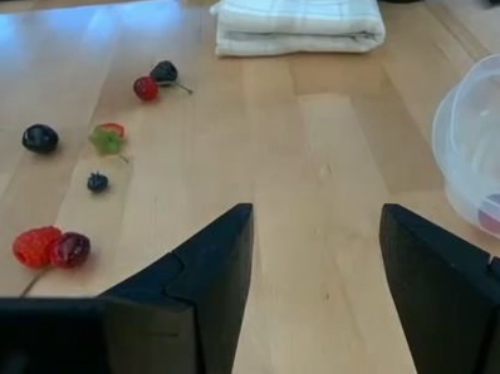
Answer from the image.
For the berry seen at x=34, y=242 to end up horizontally centred in the image, which way sideways does it need to move?
right
Does the berry measure under 1 centimeter across? Yes or no?
no
